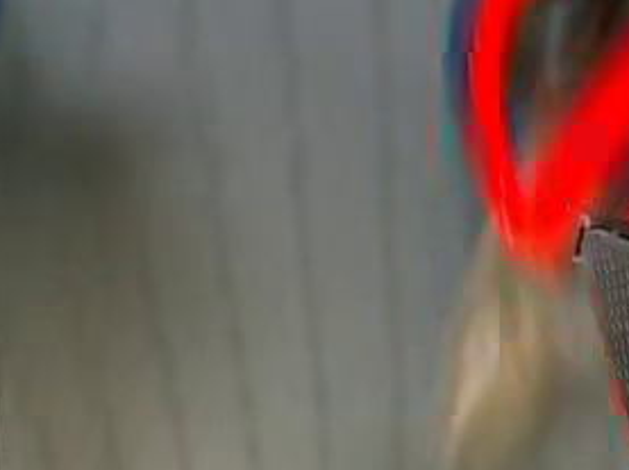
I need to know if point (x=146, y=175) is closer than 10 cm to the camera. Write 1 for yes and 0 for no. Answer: 0
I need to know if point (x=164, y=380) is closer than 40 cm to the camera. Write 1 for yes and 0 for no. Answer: 1
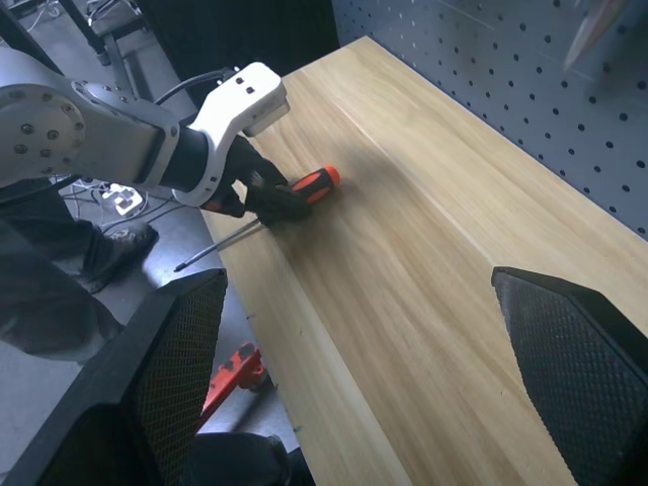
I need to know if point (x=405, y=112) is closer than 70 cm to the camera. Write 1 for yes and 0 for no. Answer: 1
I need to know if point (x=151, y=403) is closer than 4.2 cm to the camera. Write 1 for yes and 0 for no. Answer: 0
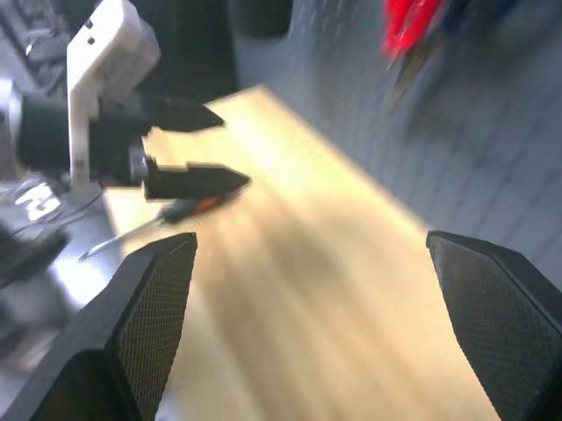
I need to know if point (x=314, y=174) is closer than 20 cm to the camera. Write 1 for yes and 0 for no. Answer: 0
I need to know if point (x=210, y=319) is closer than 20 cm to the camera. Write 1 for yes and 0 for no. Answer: 0
